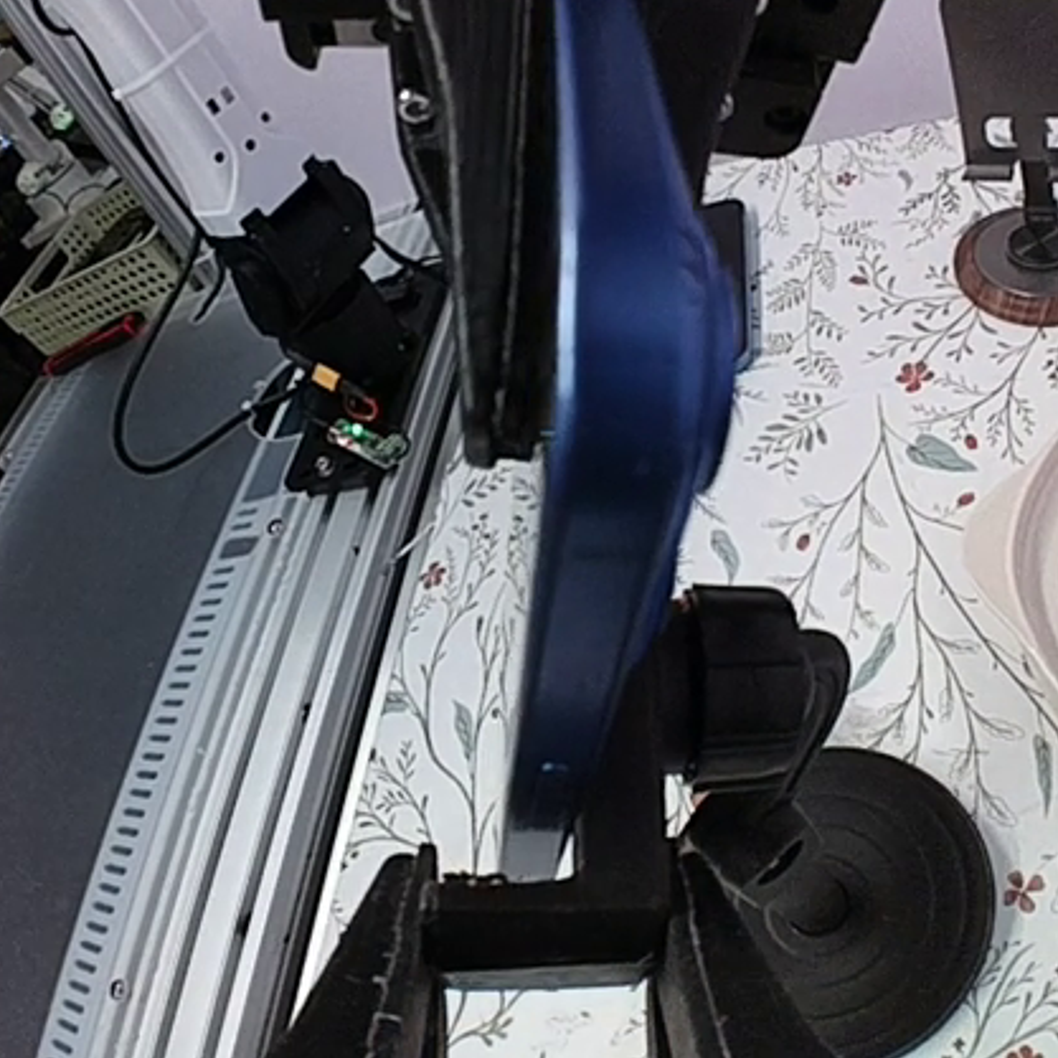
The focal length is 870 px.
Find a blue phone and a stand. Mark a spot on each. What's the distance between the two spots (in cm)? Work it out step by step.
Blue phone: pixel (645, 290), depth: about 5.3 cm
Stand: pixel (810, 924), depth: about 23.1 cm
Offset across the image: about 17.6 cm
Depth offset = 23.1 - 5.3 = 17.8 cm
Straight-line distance = sqrt(offset across the image^2 + depth offset^2) = sqrt(17.6^2 + 17.8^2) = 25.0 cm
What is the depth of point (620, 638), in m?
0.062
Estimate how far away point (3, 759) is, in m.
0.466
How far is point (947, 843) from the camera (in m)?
0.231
